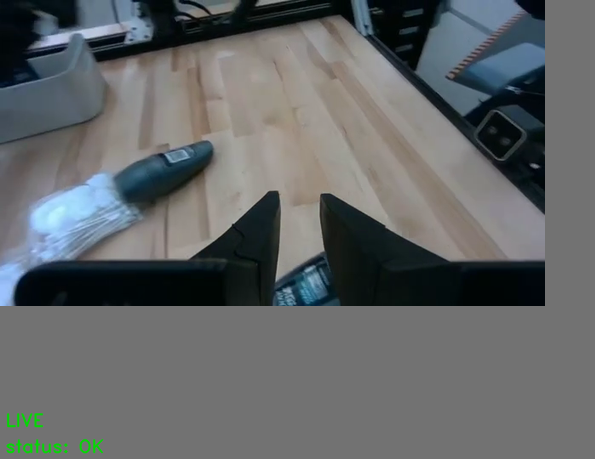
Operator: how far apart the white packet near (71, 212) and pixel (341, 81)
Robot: About 38.7 cm
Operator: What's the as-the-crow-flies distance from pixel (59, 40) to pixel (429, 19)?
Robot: About 83.1 cm
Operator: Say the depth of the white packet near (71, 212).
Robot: About 27.7 cm
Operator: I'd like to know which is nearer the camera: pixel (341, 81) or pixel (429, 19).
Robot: Pixel (341, 81)
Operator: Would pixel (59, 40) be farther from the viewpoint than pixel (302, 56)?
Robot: Yes
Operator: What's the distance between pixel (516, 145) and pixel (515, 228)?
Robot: About 8.1 cm
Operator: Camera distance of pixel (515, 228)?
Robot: About 25.3 cm
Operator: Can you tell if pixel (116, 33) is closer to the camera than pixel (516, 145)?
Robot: No
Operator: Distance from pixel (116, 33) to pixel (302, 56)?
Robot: About 39.3 cm
